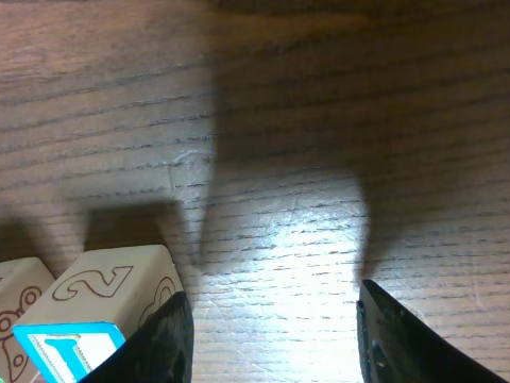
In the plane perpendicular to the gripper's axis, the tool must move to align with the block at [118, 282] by 38 mm left and 12 mm up.
